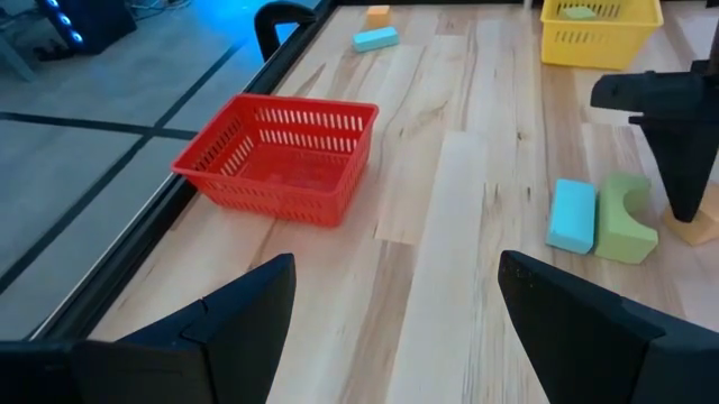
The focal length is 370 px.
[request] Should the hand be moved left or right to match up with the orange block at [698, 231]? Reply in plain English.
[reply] Relative to the end effector, the orange block at [698, 231] falls on the right.
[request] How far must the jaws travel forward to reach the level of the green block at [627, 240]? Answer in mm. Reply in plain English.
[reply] Projected onto the approach axis, the distance from the fingertips to the green block at [627, 240] comes to 127 mm.
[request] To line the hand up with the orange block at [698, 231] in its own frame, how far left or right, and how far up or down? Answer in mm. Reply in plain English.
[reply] The in-plane displacement from the gripper axis to the orange block at [698, 231] amounts to 226 mm to the right and 48 mm down.
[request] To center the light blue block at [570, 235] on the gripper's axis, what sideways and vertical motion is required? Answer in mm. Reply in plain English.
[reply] To line the gripper up with the light blue block at [570, 235] in its own frame, it should move 139 mm to the right and 54 mm down.
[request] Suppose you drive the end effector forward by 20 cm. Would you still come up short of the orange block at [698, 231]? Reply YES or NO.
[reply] NO
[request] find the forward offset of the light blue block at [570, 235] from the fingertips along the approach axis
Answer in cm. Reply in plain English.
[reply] In the pointing direction, the distance still to close between the jaws and the light blue block at [570, 235] is 14.3 cm.
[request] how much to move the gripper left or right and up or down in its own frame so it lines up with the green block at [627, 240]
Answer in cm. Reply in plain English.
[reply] The in-plane displacement from the gripper axis to the green block at [627, 240] amounts to 16.9 cm to the right and 5.0 cm down.
